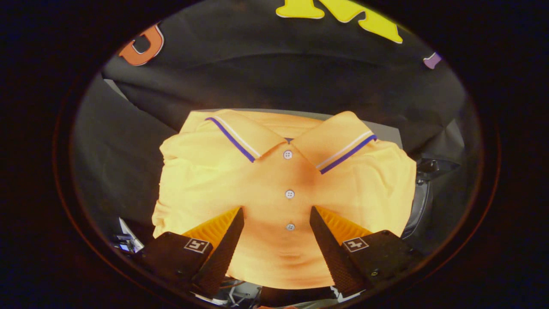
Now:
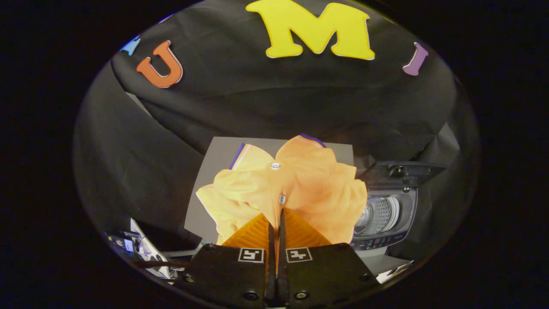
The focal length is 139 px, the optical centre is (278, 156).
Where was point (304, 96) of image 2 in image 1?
[314, 66]
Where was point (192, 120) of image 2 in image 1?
[173, 98]
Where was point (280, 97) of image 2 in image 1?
[283, 65]
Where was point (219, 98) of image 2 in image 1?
[205, 67]
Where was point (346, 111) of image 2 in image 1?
[357, 89]
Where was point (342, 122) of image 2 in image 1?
[350, 101]
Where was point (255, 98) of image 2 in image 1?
[251, 65]
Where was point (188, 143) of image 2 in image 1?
[170, 126]
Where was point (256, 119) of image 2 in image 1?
[250, 92]
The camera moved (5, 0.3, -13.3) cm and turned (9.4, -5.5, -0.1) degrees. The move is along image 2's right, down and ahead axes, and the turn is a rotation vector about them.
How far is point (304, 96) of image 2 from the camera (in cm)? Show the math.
Match in image 1: (314, 66)
Lens distortion: too large to triangulate
Estimated depth ≈ 55.0 cm
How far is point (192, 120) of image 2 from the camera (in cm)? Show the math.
Match in image 1: (173, 98)
Lens distortion: too large to triangulate
Estimated depth ≈ 72.9 cm
